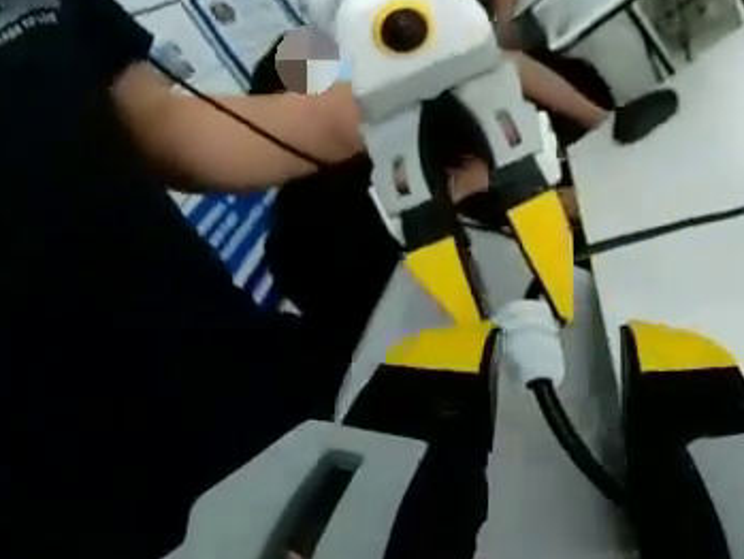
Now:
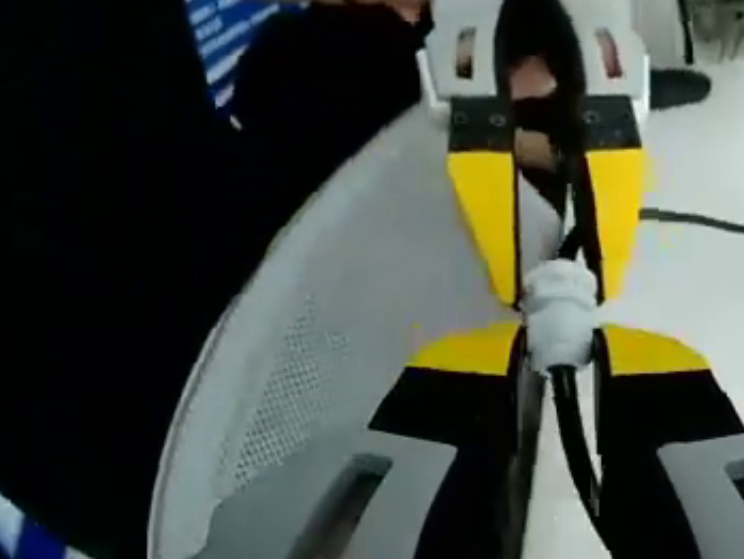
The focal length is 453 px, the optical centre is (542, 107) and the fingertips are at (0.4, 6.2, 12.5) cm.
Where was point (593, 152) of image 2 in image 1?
[512, 209]
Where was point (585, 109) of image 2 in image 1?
[498, 180]
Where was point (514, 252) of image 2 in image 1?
[477, 308]
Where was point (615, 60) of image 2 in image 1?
[514, 130]
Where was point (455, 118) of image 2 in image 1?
[405, 227]
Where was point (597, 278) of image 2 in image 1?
[550, 306]
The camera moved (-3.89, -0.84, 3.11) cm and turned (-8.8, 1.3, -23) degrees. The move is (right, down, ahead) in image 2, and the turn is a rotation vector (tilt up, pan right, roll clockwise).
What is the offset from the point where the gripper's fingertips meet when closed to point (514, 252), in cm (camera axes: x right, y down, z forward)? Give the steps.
In image 1: (477, 308)
Lens distortion: too large to triangulate
Depth ≈ 14.5 cm
Right of the camera ≈ -0.9 cm
Down from the camera ≈ 4.8 cm
From the fingertips = (right, down, depth) − fingertips = (-0.9, 4.8, 14.5) − (0.4, 6.2, 12.5) = (-1.3, -1.4, 2.0) cm
Between the fingers? no
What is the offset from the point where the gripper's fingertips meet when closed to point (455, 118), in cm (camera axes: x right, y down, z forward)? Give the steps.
In image 1: (405, 227)
Lens distortion: too large to triangulate
Depth ≈ 15.4 cm
Right of the camera = (x − centre x) × depth / focal length = (455 − 542) × 15.4 / 453 = -3.0 cm
Down from the camera = (y − centre y) × depth / focal length = (118 − 107) × 15.4 / 453 = 0.4 cm
From the fingertips = (right, down, depth) − fingertips = (-3.0, 0.4, 15.4) − (0.4, 6.2, 12.5) = (-3.4, -5.8, 2.9) cm
Between the fingers? no
